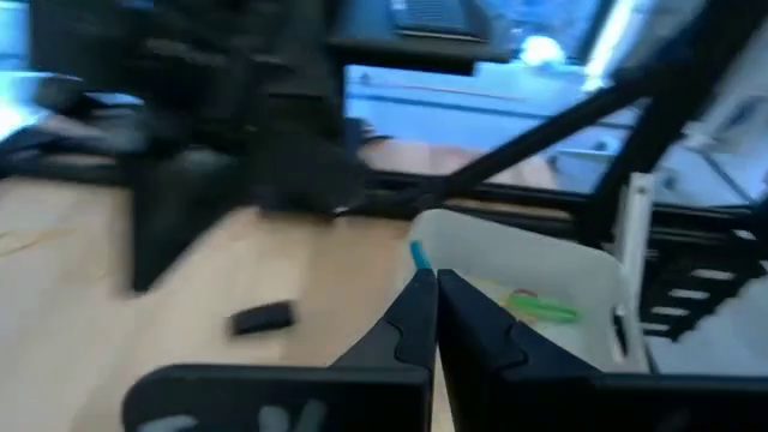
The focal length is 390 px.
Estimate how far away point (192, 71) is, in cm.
16.7
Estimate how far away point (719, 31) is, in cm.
30.3
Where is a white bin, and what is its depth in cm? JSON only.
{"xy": [571, 274], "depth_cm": 38.4}
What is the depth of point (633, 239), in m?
0.41
